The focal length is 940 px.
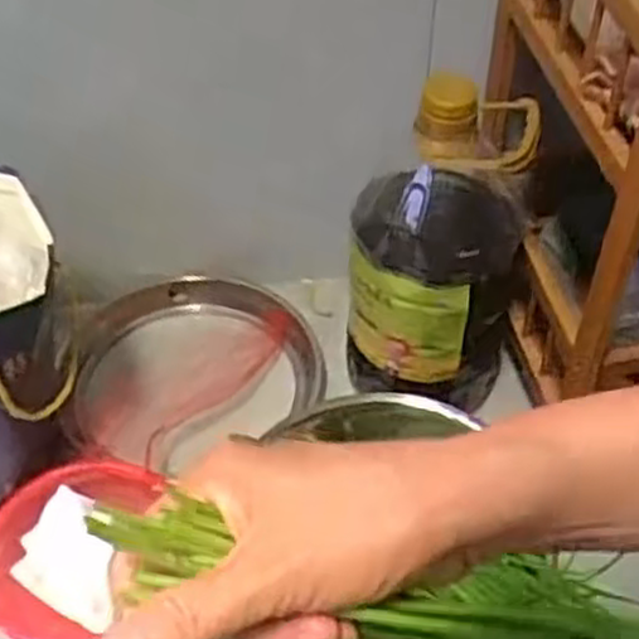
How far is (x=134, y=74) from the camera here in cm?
106.1

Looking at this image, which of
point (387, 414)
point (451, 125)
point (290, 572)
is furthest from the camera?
point (387, 414)

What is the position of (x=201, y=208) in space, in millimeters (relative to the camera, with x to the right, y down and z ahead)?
(-160, -151, 1316)

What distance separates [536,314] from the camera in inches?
36.46

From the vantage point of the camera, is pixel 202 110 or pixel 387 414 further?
pixel 202 110

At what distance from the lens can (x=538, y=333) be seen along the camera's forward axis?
3.066 ft

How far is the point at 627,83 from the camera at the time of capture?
2.203 feet

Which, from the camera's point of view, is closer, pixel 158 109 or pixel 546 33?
pixel 546 33

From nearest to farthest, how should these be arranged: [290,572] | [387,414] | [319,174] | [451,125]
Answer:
[290,572] → [451,125] → [387,414] → [319,174]

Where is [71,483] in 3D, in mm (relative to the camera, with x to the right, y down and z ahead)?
(-223, 149, 870)

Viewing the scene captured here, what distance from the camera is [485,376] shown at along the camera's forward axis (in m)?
0.984

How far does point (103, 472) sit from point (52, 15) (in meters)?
0.438

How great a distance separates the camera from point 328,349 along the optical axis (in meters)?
1.057

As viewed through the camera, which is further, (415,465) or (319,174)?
(319,174)

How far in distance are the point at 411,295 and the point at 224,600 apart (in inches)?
22.09

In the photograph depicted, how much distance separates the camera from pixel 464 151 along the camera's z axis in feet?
2.573

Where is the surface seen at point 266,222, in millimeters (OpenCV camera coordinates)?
(-73, -137, 1353)

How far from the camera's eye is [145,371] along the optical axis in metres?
0.967

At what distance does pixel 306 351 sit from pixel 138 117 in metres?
0.347

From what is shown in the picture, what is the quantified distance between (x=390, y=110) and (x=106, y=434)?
0.503 m

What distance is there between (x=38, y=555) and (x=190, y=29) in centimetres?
52.7

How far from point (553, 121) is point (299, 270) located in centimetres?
64.1

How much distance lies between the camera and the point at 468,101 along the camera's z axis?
75.1 cm
